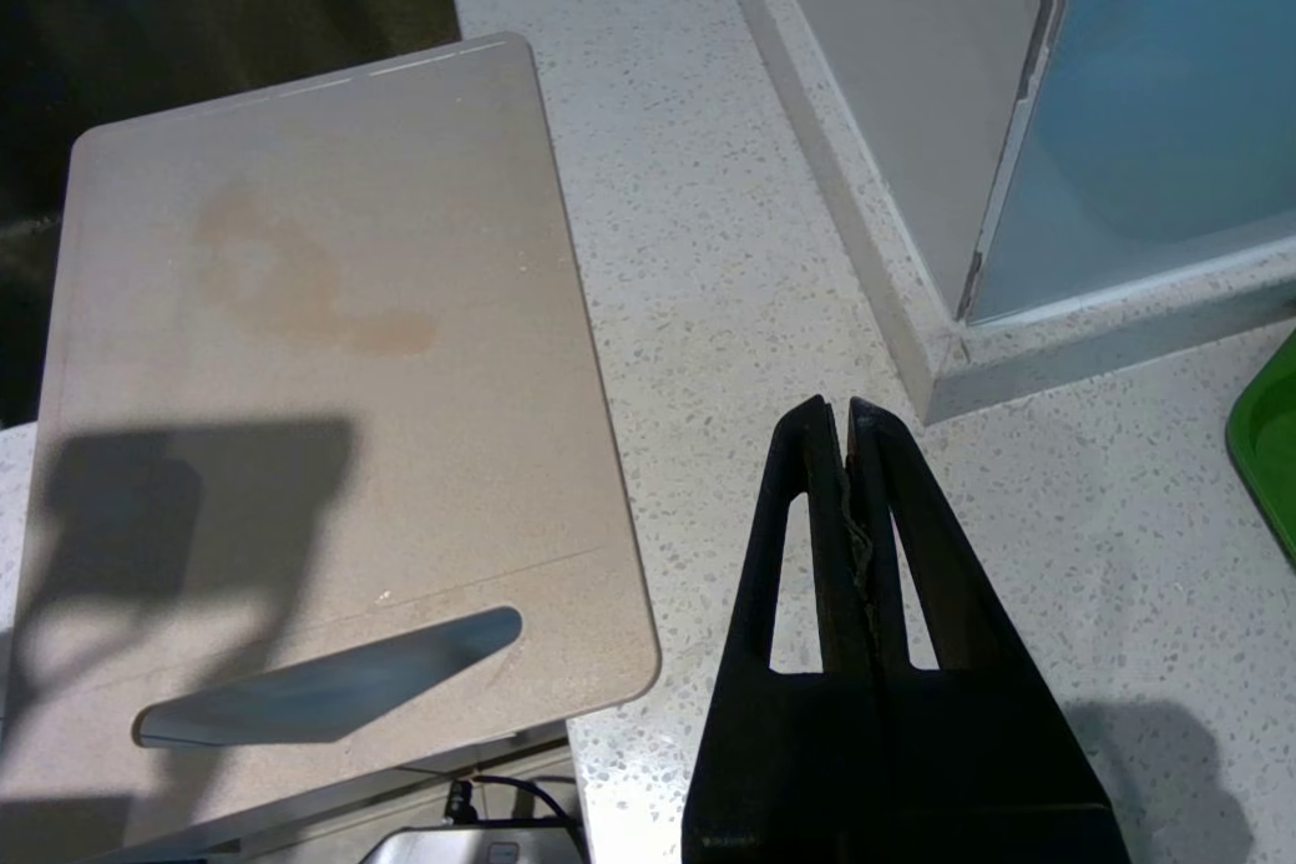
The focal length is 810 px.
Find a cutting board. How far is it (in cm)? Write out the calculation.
Location: (315, 375)
Edge pixels: (28, 509), (601, 376)
Apparent span = √((601 - 28)² + (509 - 376)²) = 588 px
True span ≈ 27.4 cm
Distance from the camera = focal length × true span / apparent span = 810 × 27.4 / 588 = 37.7 cm
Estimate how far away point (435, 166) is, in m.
0.449
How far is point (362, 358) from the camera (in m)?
0.400
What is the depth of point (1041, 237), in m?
0.292
